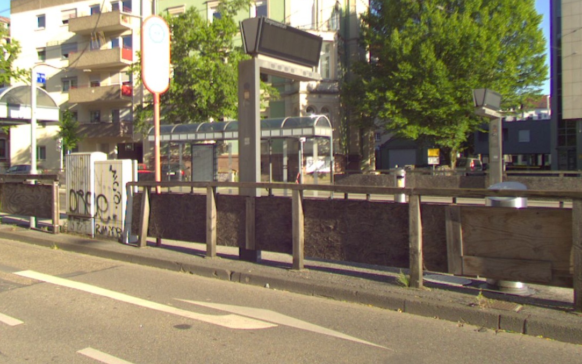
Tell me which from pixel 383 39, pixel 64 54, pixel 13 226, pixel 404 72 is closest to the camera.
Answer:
pixel 13 226

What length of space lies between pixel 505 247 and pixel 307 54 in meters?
3.97

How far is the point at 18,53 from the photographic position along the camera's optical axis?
4313 centimetres

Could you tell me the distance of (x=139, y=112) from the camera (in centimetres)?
3330

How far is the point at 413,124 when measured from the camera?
104ft

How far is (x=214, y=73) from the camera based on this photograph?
1188 inches

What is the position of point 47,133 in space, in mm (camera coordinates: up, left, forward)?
(3961, 20579, 42787)

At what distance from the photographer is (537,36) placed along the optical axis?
3255 cm

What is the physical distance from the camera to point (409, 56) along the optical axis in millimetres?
30285

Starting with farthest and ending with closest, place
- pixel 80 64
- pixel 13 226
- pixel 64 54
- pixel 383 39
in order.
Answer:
pixel 64 54 > pixel 80 64 > pixel 383 39 > pixel 13 226

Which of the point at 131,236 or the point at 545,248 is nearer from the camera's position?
the point at 545,248

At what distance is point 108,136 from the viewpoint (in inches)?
1533

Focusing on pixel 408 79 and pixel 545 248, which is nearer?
pixel 545 248

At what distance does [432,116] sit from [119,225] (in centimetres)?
2666

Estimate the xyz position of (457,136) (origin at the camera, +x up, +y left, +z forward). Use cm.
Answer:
(275, -1009, 3489)

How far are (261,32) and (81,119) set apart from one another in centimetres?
3839

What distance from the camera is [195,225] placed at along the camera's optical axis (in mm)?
7561

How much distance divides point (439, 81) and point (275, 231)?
81.6ft

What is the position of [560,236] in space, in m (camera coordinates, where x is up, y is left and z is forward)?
(-0.45, -2.34, 5.16)

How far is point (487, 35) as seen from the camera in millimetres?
30006

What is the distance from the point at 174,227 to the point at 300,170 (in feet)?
42.5

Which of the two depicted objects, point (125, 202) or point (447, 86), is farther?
point (447, 86)

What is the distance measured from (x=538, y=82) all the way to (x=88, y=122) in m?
31.9
